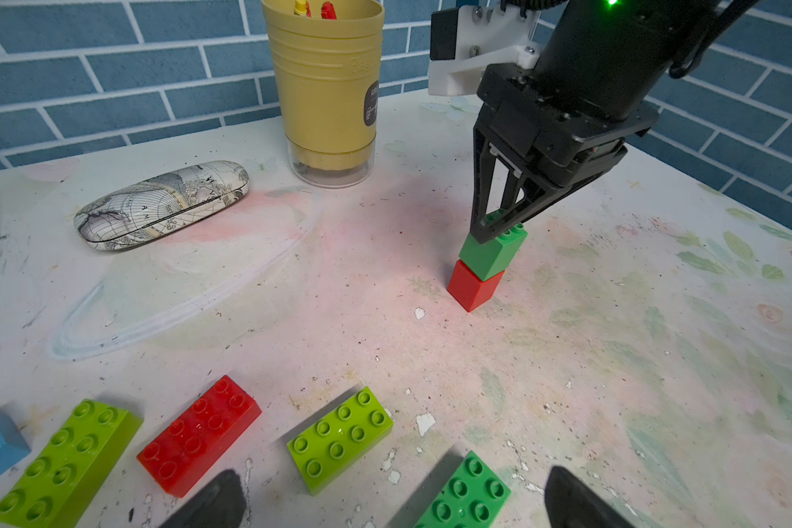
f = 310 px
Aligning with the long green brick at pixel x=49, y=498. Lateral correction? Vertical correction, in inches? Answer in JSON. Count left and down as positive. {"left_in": 7.6, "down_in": 3.3}
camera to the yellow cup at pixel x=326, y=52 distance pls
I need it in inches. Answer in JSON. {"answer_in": 11.0}
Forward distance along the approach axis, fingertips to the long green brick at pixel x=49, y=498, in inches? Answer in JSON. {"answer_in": 1.7}
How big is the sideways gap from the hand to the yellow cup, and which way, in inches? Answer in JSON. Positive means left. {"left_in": 2.3}
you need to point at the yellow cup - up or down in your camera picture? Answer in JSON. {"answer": "up"}
